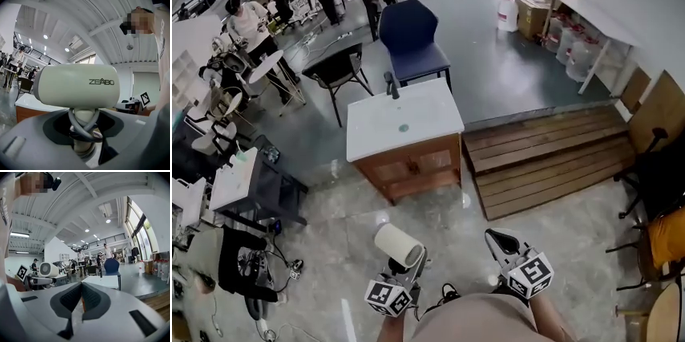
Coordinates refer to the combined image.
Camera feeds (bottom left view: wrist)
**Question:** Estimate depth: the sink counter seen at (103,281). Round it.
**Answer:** 78 centimeters.

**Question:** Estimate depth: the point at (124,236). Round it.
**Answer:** 509 centimeters.

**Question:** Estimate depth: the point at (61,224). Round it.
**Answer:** 165 centimeters.

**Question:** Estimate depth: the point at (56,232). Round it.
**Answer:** 201 centimeters.

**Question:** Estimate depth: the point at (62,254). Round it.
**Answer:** 430 centimeters.

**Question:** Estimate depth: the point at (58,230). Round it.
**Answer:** 183 centimeters.

